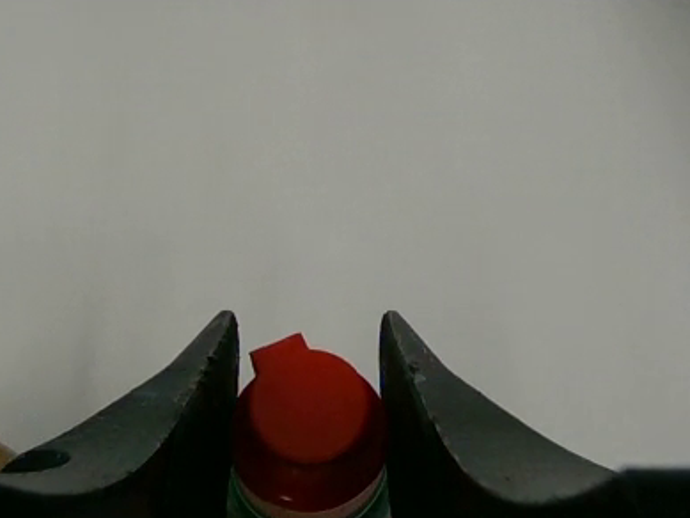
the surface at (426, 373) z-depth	11.0 cm
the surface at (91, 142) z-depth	47.6 cm
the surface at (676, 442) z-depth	38.9 cm
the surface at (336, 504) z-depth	12.6 cm
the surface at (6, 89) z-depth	49.6 cm
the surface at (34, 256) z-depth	42.5 cm
